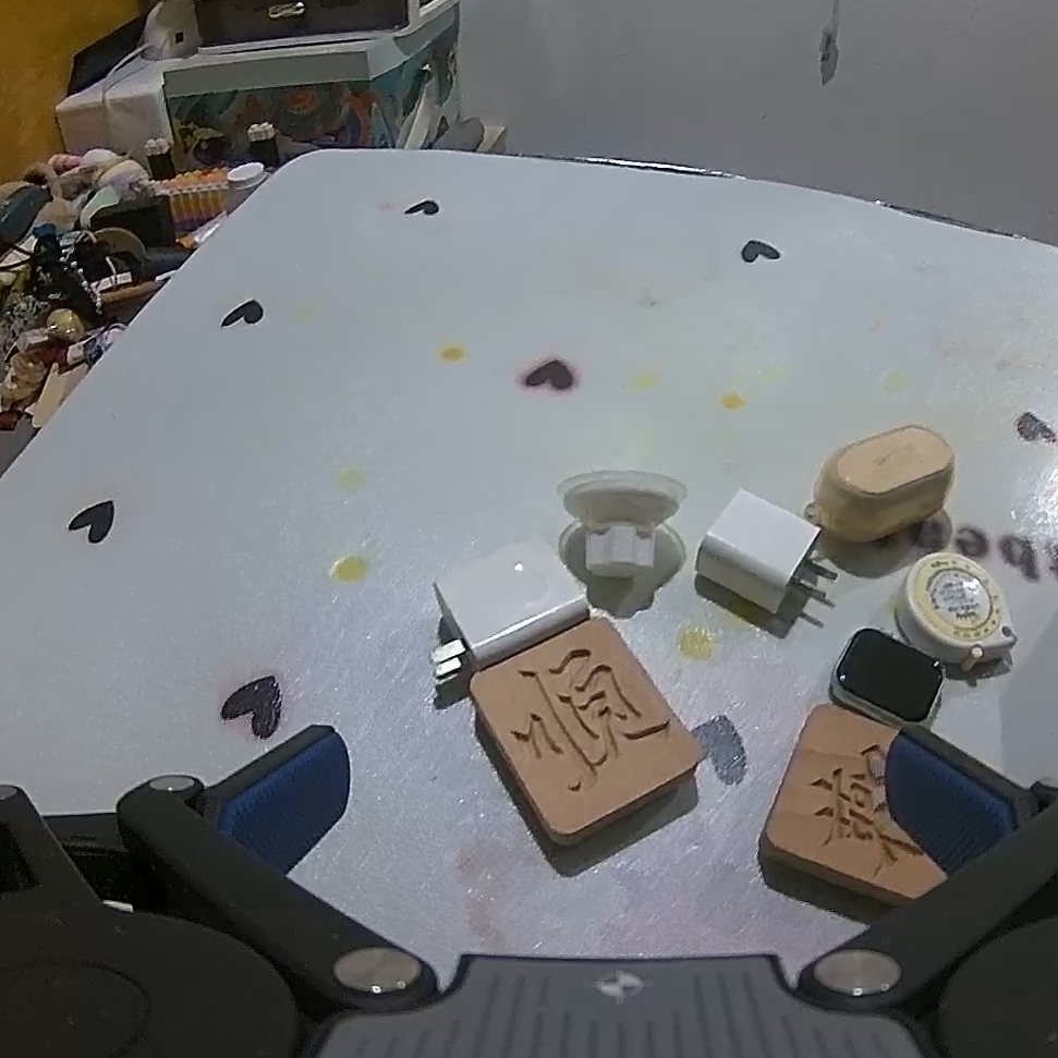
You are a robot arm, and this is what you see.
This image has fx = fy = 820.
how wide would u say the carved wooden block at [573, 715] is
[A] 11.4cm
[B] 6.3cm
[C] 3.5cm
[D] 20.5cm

[B]

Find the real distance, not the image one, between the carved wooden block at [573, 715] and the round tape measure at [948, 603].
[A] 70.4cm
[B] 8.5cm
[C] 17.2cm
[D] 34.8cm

[C]

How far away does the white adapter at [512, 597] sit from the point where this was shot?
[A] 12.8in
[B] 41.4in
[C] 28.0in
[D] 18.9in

[A]

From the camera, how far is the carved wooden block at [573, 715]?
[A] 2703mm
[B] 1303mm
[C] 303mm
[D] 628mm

[C]

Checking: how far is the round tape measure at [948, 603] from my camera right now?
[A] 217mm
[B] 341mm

[B]

